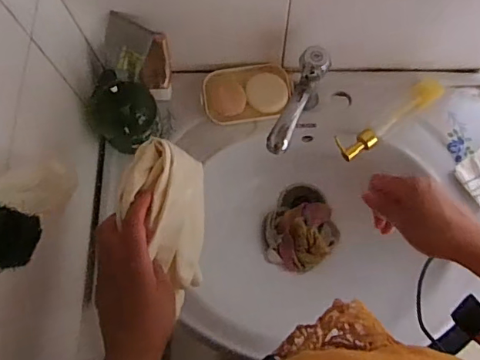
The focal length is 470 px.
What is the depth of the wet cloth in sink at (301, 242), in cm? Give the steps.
Opposite edges: (262, 235), (339, 235)
Real size ~ 12.2 cm
Size in the image = 339 - 262 = 77 px
Depth = focal length * real size / size in the image = 470 * 12.2 / 77 = 74.5 cm
